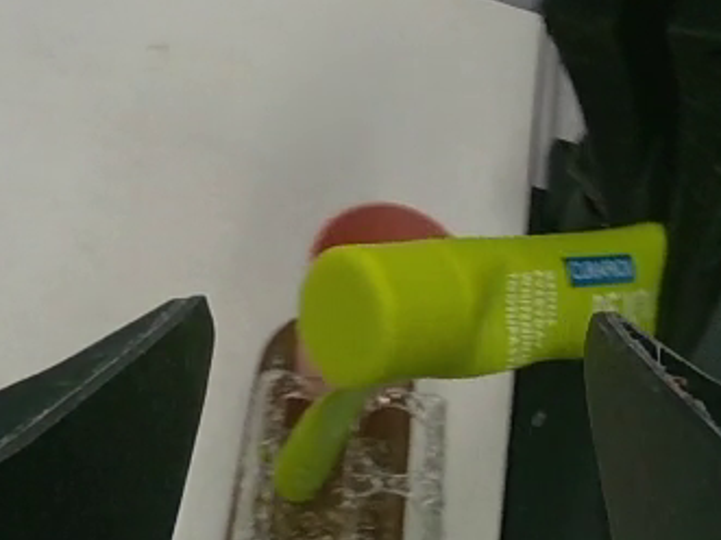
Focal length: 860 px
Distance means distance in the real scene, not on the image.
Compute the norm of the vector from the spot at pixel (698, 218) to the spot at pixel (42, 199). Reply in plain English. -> 0.483 metres or so.
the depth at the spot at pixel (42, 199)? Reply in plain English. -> Approximately 0.597 metres.
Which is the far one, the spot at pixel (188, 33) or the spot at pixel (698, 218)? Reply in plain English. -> That's the spot at pixel (188, 33).
